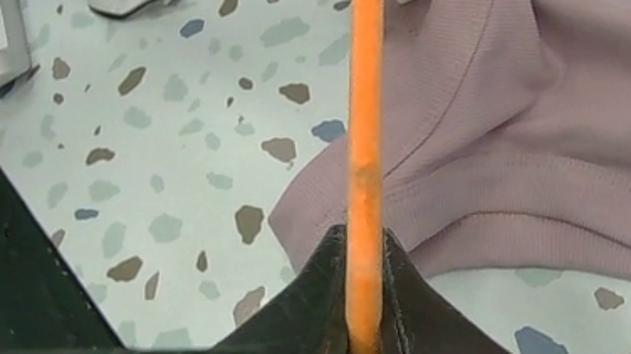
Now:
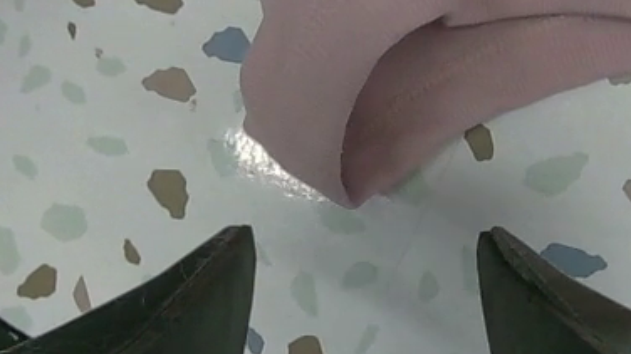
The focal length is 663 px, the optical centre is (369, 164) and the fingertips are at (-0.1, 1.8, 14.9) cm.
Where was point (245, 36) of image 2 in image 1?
[344, 127]
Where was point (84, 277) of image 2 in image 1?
[160, 273]
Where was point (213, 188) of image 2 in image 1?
[281, 227]
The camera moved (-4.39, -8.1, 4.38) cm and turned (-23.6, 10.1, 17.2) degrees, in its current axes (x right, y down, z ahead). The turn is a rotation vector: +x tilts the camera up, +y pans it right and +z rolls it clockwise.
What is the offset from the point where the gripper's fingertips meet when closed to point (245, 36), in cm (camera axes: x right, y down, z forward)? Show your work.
In image 1: (344, 127)
Lens distortion: small
With the camera's turn undone = (344, 127) rotated by (23.6, -10.1, -17.2) degrees = (159, -141)
Disparity in y = -141 - 36 = -177 px
Pixels from centre = -141 - 164 = -305 px
Depth = (focal length * move down - pixels from centre * move ahead) / disparity = (663 * (-8.1) - (-305) * 4.38) / (-177) = (-5370.3 - (-1335.9)) / (-177) = -4034.4 / (-177) = 22.8 cm
Right of the camera = (x - centre x) * depth / focal length = (245 - 369) * 22.8 / 663 = -4.3 cm
Down from the camera = (y - centre y) * depth / focal length = (36 - 164) * 22.8 / 663 = -4.4 cm
From the fingertips = (right, down, depth) - fingertips = (-4.3, -4.4, 22.8) - (-0.1, 1.8, 14.9) = (-4.2, -6.2, 7.9) cm
Between the fingers? no
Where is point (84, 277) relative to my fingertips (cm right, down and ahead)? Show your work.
In image 1: (160, 273)
Lens distortion: small
With the camera's turn undone = (160, 273) rotated by (23.6, -10.1, -17.2) degrees = (27, 78)
Disparity in y = 78 - 277 = -199 px
Pixels from centre = 78 - 164 = -86 px
Depth = (focal length * move down - pixels from centre * move ahead) / disparity = (663 * (-8.1) - (-86) * 4.38) / (-199) = (-5370.3 - (-376.68)) / (-199) = -4993.62 / (-199) = 25.1 cm
Right of the camera = (x - centre x) * depth / focal length = (84 - 369) * 25.1 / 663 = -10.8 cm
Down from the camera = (y - centre y) * depth / focal length = (277 - 164) * 25.1 / 663 = 4.3 cm
From the fingertips = (right, down, depth) - fingertips = (-10.8, 4.3, 25.1) - (-0.1, 1.8, 14.9) = (-10.7, 2.5, 10.2) cm
Between the fingers? no
